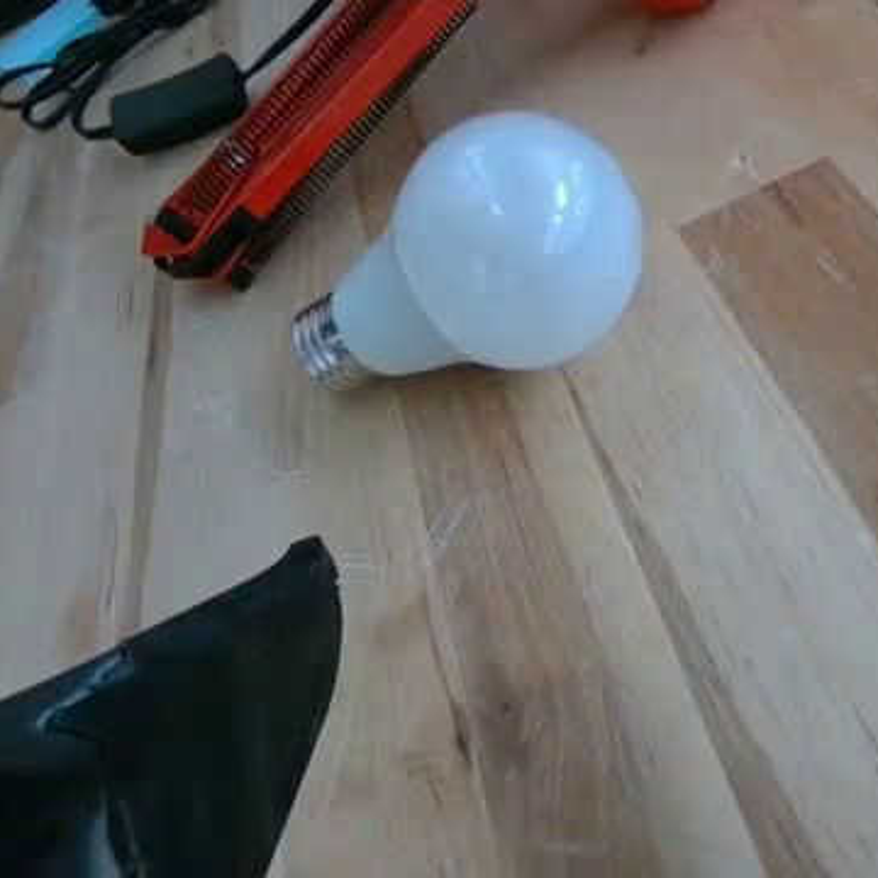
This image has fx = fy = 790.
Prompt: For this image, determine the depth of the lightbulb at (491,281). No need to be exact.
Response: 16 cm.

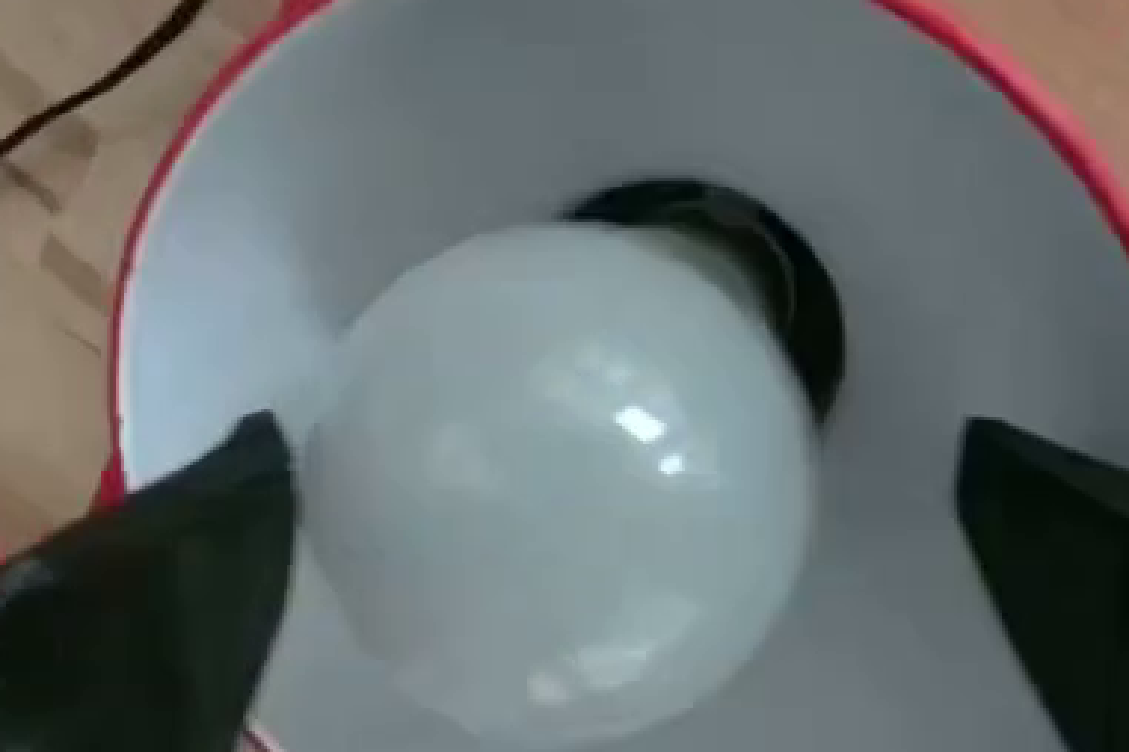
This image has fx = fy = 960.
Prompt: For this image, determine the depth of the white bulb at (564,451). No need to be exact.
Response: 10 cm.

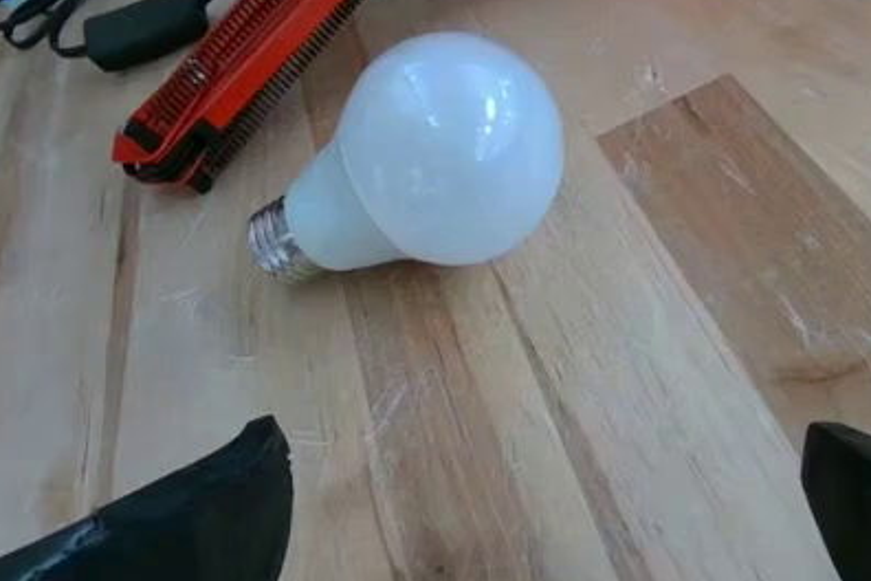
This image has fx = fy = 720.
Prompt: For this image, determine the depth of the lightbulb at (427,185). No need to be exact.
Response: 16 cm.

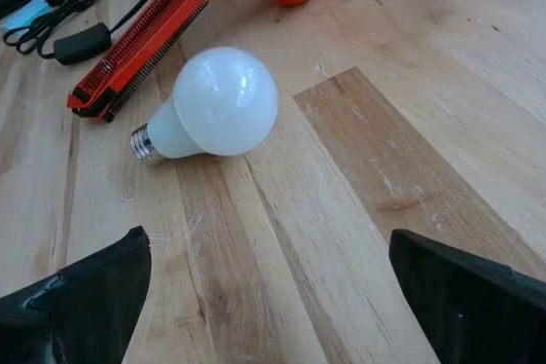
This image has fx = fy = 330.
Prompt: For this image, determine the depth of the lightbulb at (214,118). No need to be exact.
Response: 16 cm.

